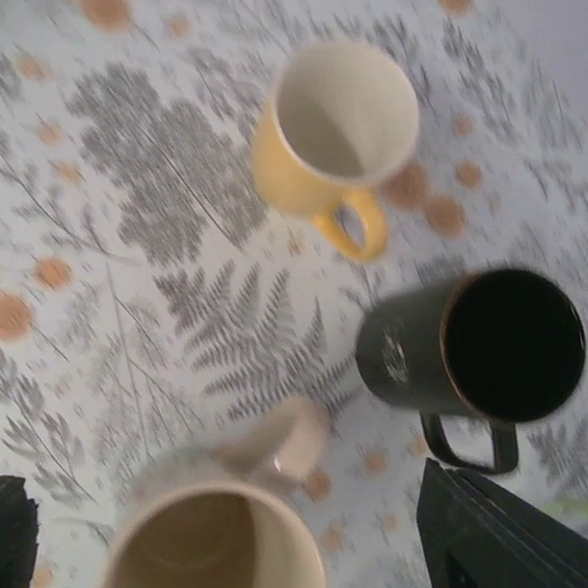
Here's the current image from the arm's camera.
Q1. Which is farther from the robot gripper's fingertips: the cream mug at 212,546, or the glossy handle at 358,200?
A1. cream mug

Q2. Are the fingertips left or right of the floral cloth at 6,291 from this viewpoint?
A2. right

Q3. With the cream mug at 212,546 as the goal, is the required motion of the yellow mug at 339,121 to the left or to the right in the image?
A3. left

